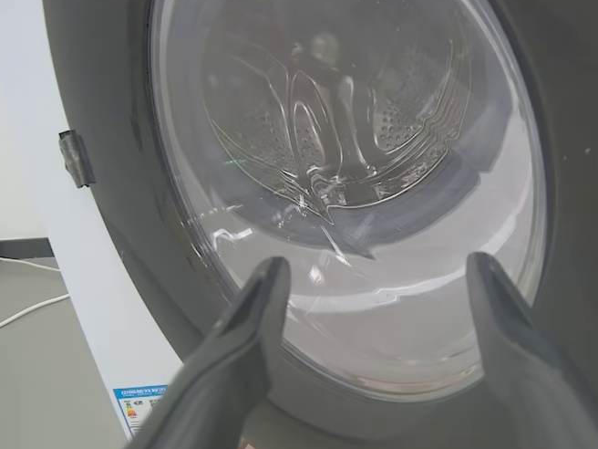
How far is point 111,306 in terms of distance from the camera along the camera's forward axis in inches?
20.70

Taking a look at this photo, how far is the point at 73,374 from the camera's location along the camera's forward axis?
82.8 cm

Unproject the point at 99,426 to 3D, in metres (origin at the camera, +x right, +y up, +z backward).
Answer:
(-0.290, -0.300, -0.722)

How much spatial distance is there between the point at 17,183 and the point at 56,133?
0.767 metres

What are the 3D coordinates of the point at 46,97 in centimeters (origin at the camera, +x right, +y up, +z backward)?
(-20.4, 10.5, -41.7)

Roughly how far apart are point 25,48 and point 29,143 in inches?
3.18

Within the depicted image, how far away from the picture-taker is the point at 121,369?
1.872 feet

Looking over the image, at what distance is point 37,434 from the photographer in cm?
72.7

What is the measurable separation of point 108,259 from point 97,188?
103 mm

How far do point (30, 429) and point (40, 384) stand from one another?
9.4 centimetres

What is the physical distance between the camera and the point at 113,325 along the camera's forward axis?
1.768ft

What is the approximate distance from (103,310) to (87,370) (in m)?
0.369

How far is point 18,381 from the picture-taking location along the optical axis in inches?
32.72

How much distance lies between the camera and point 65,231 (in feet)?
1.581

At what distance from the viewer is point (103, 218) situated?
1.422ft

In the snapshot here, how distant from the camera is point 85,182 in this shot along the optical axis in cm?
42.3

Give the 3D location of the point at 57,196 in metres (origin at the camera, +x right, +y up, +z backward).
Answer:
(-0.217, 0.025, -0.463)
